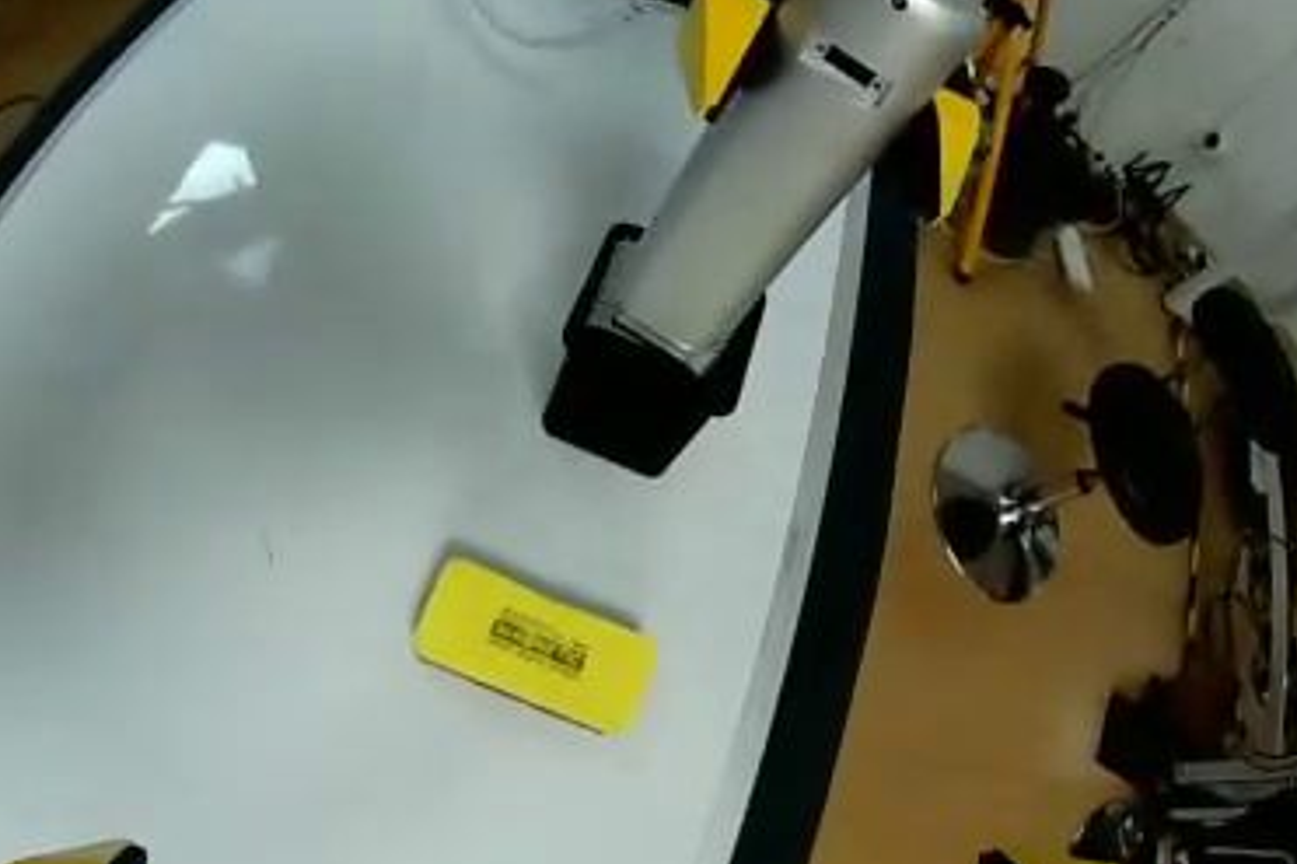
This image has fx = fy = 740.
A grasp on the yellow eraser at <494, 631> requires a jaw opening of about 0.048 m.
